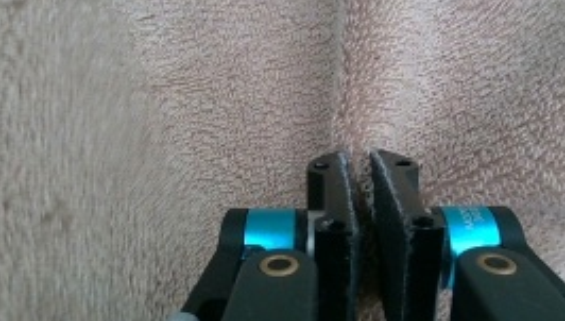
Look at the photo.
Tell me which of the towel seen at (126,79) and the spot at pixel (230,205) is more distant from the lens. The towel seen at (126,79) is farther.
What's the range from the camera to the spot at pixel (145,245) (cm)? Close to 12.6 centimetres.
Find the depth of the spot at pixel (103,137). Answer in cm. The spot at pixel (103,137) sits about 14.6 centimetres away.
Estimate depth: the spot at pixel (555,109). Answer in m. About 0.137 metres.
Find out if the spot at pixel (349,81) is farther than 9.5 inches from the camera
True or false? False.
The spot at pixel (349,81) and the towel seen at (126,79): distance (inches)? roughly 2.9 inches
